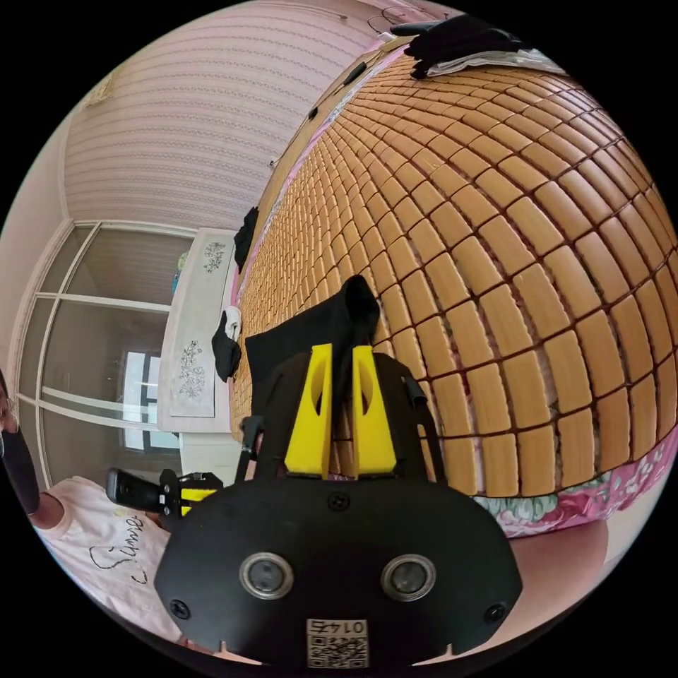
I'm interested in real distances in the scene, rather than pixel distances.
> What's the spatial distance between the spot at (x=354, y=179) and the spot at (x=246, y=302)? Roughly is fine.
28 in
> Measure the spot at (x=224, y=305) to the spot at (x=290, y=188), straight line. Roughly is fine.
43 in
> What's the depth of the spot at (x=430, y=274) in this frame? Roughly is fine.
5 in
